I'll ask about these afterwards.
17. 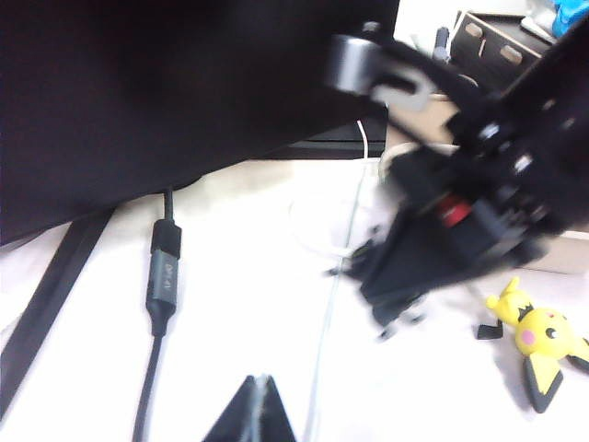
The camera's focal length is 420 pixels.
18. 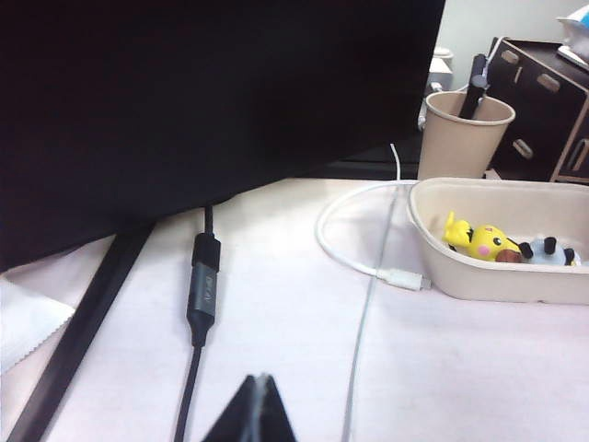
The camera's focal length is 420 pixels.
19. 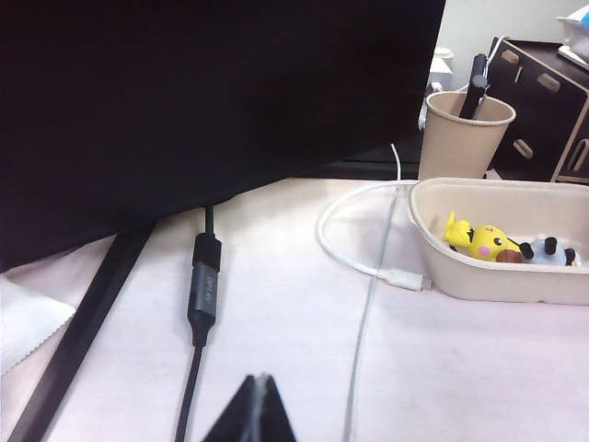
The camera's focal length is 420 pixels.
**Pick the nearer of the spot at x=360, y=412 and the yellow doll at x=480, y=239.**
the spot at x=360, y=412

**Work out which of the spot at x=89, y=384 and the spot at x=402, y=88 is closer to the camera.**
the spot at x=89, y=384

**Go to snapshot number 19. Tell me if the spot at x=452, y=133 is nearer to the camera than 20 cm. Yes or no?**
no

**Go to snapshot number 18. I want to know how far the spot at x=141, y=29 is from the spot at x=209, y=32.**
3.8 cm

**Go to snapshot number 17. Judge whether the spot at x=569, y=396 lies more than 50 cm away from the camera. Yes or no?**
no

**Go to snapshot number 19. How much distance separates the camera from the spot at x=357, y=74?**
31.9 cm

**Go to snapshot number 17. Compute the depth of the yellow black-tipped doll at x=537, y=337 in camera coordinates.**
23.4 cm

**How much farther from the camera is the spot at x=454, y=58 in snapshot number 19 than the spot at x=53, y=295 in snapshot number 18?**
24.0 cm

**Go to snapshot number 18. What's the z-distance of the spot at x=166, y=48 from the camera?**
22.9 cm

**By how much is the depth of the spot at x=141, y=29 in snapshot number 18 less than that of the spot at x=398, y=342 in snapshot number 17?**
3.6 cm

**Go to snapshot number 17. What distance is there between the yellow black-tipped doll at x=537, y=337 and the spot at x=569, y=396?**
3.6 cm

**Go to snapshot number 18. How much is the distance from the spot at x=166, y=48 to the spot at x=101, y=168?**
7.8 cm

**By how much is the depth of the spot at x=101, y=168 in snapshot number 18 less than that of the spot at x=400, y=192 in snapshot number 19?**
16.9 cm

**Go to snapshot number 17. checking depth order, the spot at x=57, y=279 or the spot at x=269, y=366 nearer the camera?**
the spot at x=269, y=366

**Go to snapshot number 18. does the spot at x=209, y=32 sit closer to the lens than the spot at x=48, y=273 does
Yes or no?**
yes

